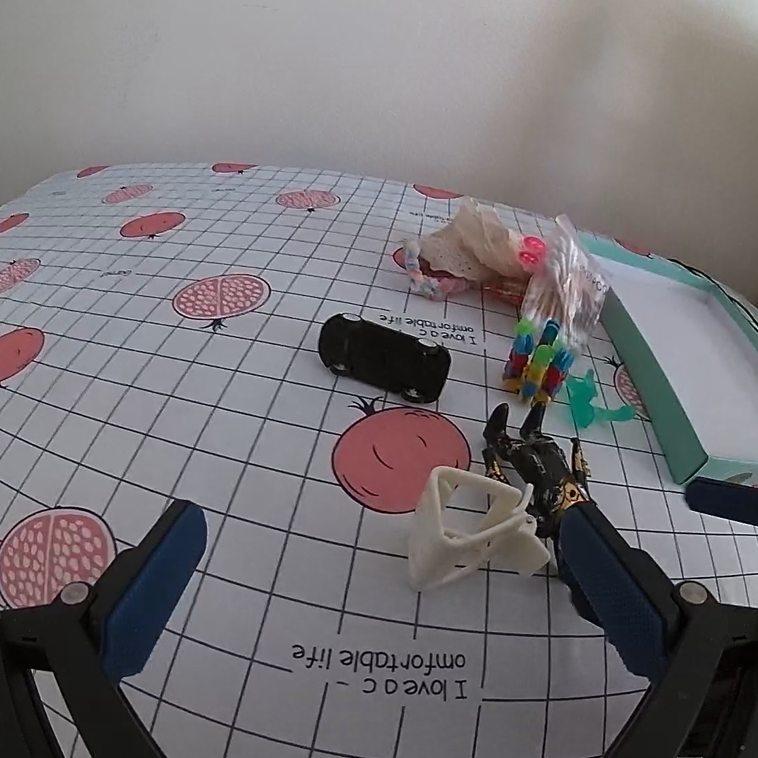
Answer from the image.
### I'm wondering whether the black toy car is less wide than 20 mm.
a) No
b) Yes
a

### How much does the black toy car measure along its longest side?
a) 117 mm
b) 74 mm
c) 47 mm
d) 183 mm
b

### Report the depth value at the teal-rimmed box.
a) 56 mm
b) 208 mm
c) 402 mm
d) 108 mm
b

